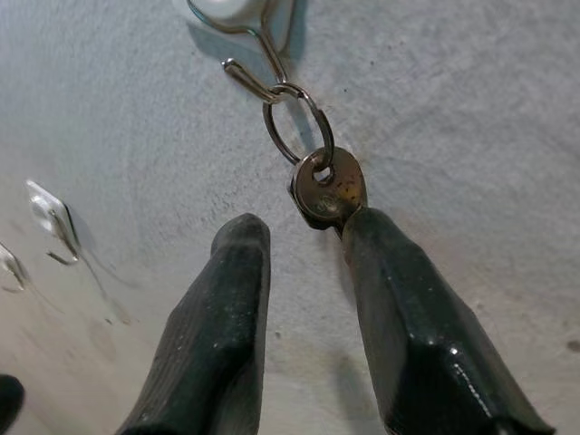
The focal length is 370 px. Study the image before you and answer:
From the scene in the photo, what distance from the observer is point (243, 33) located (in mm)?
105

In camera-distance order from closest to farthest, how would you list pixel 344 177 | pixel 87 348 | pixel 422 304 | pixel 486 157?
1. pixel 422 304
2. pixel 486 157
3. pixel 344 177
4. pixel 87 348

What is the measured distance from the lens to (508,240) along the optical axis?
9.5cm

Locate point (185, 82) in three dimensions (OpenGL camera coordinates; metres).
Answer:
(-0.038, 0.049, -0.133)

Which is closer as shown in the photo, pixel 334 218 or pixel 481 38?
pixel 481 38

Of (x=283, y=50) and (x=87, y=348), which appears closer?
(x=283, y=50)

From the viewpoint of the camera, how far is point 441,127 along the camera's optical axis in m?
0.090

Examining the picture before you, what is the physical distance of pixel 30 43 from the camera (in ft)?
0.592

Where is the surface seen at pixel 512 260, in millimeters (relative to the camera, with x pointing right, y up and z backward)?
(59, -12, -97)

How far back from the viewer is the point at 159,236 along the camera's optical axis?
0.641 feet

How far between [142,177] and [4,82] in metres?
0.119

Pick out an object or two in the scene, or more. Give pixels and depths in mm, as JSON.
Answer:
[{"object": "hook", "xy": [248, 82], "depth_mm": 112}, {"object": "keys", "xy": [328, 191], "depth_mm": 119}]

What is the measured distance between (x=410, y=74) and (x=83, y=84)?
153 mm

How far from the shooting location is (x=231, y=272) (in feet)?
0.229

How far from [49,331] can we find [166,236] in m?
0.411

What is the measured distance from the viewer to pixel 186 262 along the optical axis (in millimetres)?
190

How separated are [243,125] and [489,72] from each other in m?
0.075

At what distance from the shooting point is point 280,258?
0.477 ft
